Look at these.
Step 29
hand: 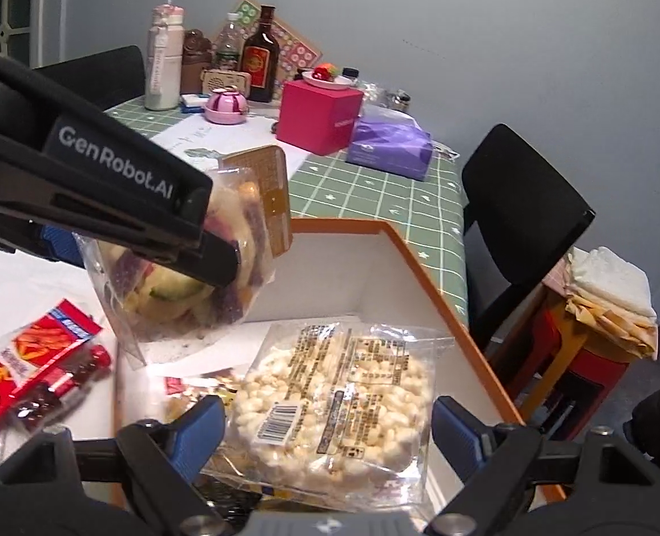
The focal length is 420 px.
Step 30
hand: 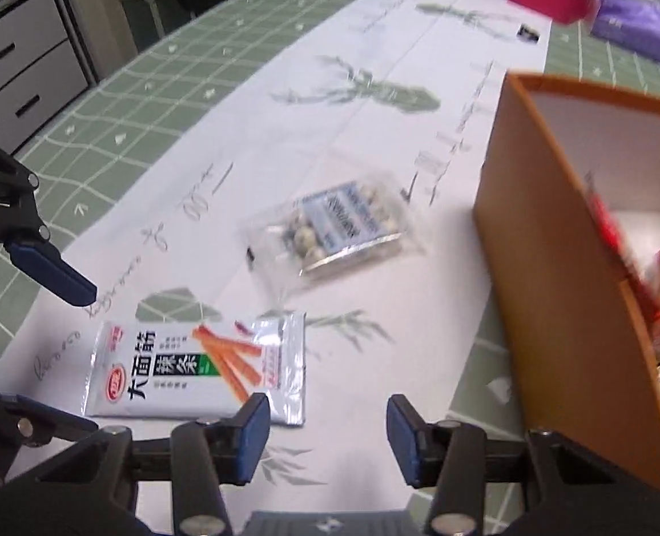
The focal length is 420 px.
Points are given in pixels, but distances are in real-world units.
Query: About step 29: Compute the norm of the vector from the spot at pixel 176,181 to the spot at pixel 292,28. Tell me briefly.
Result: Straight line: 1043 mm.
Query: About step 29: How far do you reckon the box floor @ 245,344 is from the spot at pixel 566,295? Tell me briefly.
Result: About 767 mm, straight-line.
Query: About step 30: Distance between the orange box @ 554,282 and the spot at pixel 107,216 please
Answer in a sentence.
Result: It's about 327 mm.
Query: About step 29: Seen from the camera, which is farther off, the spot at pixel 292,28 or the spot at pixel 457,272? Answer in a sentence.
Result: I think the spot at pixel 292,28.
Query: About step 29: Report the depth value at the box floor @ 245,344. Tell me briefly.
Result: 378 mm from the camera.
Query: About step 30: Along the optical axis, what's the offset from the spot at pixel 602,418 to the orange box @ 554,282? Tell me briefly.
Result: By about 45 mm.
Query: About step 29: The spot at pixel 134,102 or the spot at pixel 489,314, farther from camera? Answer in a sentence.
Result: The spot at pixel 134,102 is more distant.
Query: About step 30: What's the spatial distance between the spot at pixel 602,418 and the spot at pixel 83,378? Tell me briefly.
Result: 285 mm or so.
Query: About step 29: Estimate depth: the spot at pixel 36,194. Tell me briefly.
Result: Roughly 75 mm from the viewpoint.
